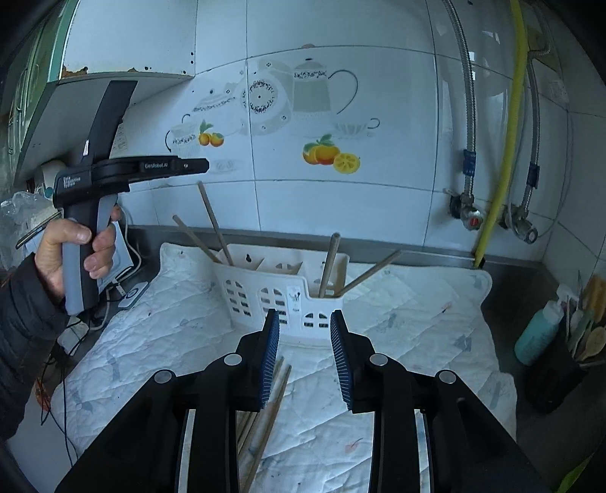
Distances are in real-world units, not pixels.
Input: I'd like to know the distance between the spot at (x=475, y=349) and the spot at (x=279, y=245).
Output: 16.8 inches
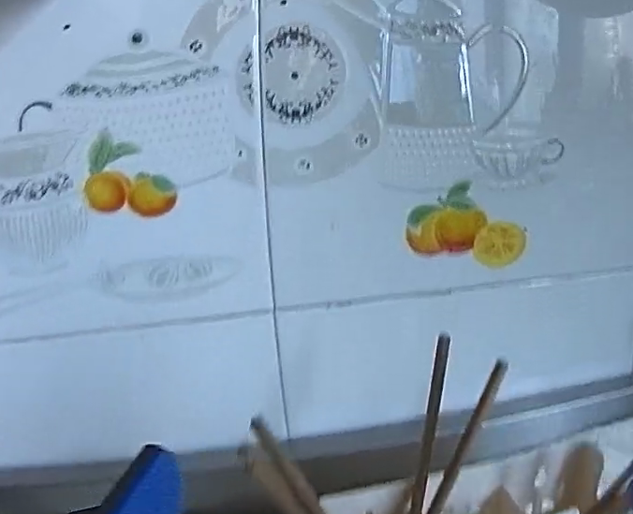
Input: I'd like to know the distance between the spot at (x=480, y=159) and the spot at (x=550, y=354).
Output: 7.3 inches
